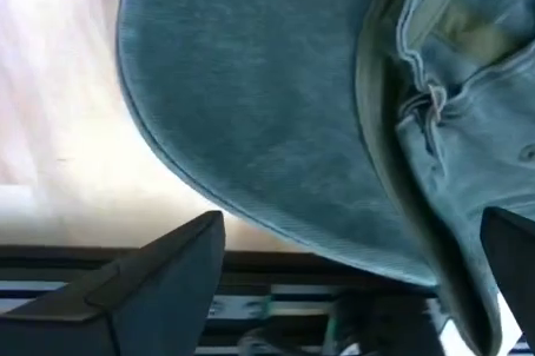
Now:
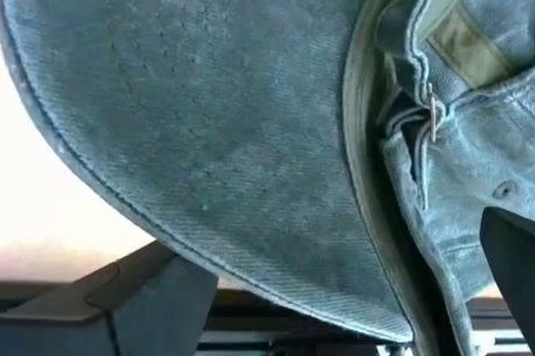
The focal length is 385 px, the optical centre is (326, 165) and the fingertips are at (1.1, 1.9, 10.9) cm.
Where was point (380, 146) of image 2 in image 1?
[394, 128]
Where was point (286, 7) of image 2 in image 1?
[303, 33]
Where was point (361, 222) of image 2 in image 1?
[382, 191]
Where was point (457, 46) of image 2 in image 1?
[460, 32]
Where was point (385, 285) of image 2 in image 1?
[408, 240]
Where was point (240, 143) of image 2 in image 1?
[280, 139]
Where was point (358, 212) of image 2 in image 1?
[379, 184]
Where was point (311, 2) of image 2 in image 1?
[322, 25]
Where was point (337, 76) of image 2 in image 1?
[350, 77]
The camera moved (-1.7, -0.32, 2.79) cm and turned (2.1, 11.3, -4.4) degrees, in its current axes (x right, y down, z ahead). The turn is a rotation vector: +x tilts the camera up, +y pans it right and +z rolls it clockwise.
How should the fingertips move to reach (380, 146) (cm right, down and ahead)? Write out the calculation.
Match in image 1: (394, 128)
Lens distortion: small
Without the rotation = (394, 128) rotated by (-2.1, -11.3, 4.4) degrees = (319, 145)
Parallax in x = 319 - 380 = -61 px
Pixels from centre = 319 - 326 = -7 px
Depth = (focal length × move right - pixels from centre × move ahead) / parallax = (385 × (-1.7) - (-7) × 2.79) / (-61) = (-654.5 - (-19.53)) / (-61) = -634.97 / (-61) = 10.4 cm
Right of the camera = (x - centre x) × depth / focal length = (380 - 326) × 10.4 / 385 = 1.5 cm
Down from the camera = (y - centre y) × depth / focal length = (146 - 165) × 10.4 / 385 = -0.5 cm
From the fingertips = (right, down, depth) - fingertips = (1.5, -0.5, 10.4) - (1.1, 1.9, 10.9) = (0.4, -2.4, -0.5) cm
Between the fingers? no
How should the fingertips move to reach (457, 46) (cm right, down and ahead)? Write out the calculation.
Match in image 1: (460, 32)
Lens distortion: small
Without the rotation = (460, 32) rotated by (-2.1, -11.3, 4.4) degrees = (387, 61)
Parallax in x = 387 - 457 = -70 px
Pixels from centre = 387 - 326 = 61 px
Depth = (focal length × move right - pixels from centre × move ahead) / parallax = (385 × (-1.7) - 61 × 2.79) / (-70) = (-654.5 - 170.19) / (-70) = -824.69 / (-70) = 11.8 cm
Right of the camera = (x - centre x) × depth / focal length = (457 - 326) × 11.8 / 385 = 4.0 cm
Down from the camera = (y - centre y) × depth / focal length = (46 - 165) × 11.8 / 385 = -3.6 cm
From the fingertips = (right, down, depth) - fingertips = (4.0, -3.6, 11.8) - (1.1, 1.9, 10.9) = (2.9, -5.5, 0.9) cm
Between the fingers? no
